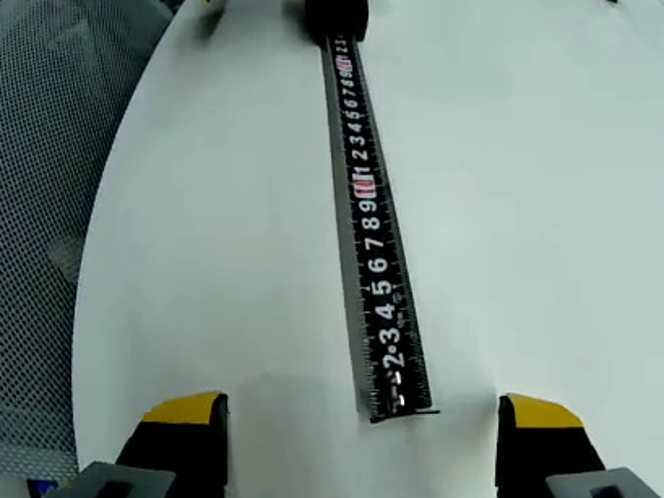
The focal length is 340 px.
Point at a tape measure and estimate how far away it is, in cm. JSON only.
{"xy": [393, 375], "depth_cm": 12.3}
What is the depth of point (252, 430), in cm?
12.3
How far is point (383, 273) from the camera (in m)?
0.145
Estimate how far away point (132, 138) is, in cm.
19.8
